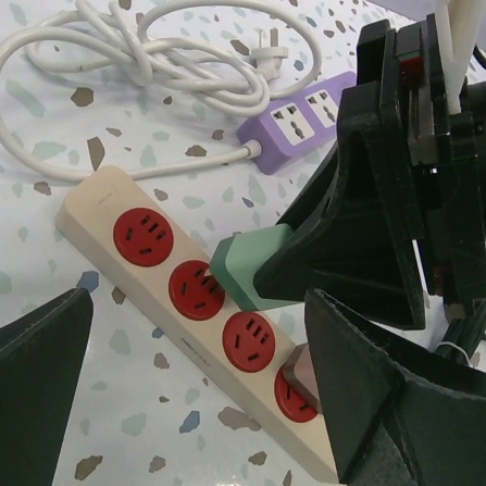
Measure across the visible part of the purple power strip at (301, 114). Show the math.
Real size ≈ 4.9 cm
Edges: (291, 96), (319, 145)
Size in pixels = √((319 - 291)² + (145 - 96)²) = 56 px
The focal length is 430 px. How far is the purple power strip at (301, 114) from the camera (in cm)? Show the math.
Distance = focal length · real size / size in pixels = 430 · 4.9 / 56 = 37.6 cm
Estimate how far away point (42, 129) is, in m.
0.276
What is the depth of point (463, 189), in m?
0.119
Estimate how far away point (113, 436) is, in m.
0.230
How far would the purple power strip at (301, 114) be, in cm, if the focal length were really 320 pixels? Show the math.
Distance = focal length · real size / size in pixels = 320 · 4.9 / 56 = 28.0 cm
